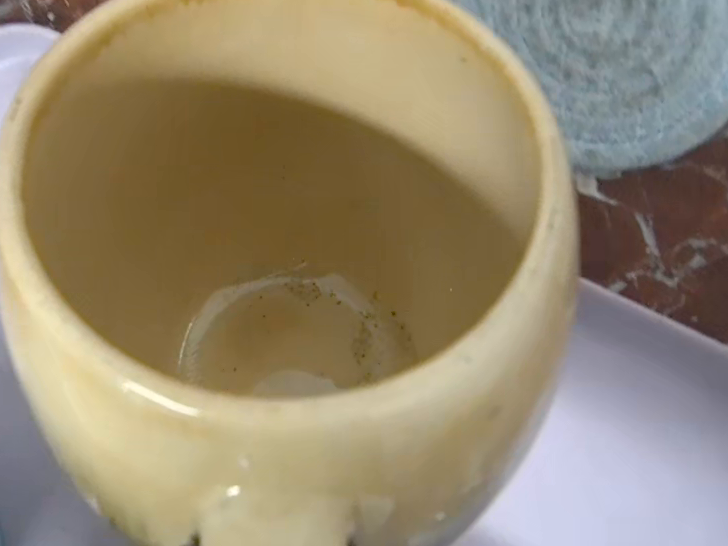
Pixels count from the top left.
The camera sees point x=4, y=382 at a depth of 23 centimetres.
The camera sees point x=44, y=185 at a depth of 10 centimetres.
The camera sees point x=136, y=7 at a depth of 11 centimetres.
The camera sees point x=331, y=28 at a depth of 13 centimetres.
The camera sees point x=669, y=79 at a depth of 23 centimetres.
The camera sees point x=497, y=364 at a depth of 9 centimetres.
